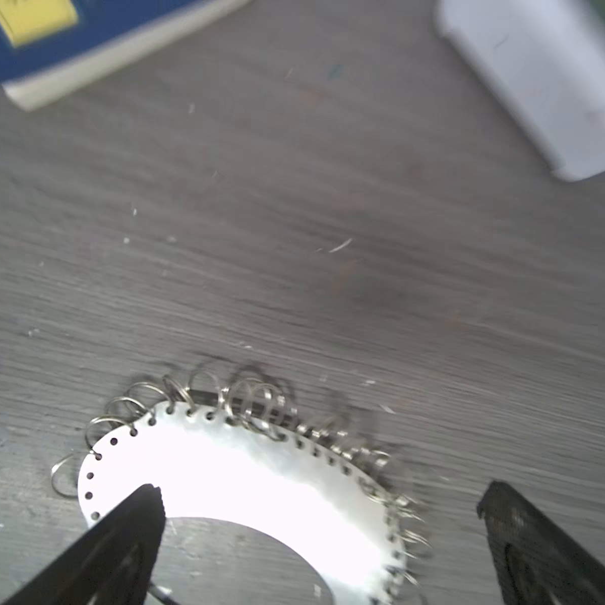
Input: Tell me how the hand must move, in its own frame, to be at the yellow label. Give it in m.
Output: You'd move 0.129 meters left, 0.127 meters up and 0.129 meters forward.
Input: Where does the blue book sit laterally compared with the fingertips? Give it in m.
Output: That's 0.123 meters left.
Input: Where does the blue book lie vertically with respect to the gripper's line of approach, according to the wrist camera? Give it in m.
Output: Should be 0.117 meters up.
